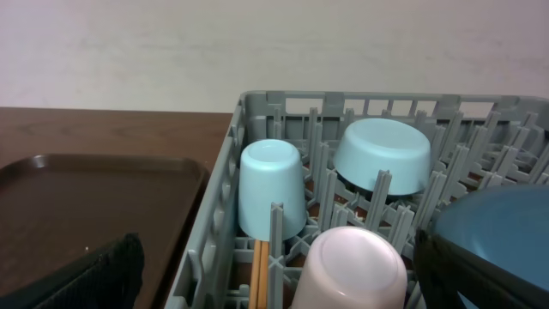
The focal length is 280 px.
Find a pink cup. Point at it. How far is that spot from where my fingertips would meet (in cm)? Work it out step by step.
Where the fingertips would meet: at (271, 255), depth ≈ 9.5 cm
Pink cup: at (356, 266), depth ≈ 15.5 cm
Forward = object depth - fingertip depth = 15.5 - 9.5 = 6.0 cm
Right of the fingertips ≈ 4.8 cm
Down from the fingertips ≈ 2.9 cm
Total distance = √(forward² + right² + down²) = √(6.0² + 4.8² + 2.9²) = 8.2 cm
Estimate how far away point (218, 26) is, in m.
0.533
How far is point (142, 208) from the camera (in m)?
0.351
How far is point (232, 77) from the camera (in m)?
0.580
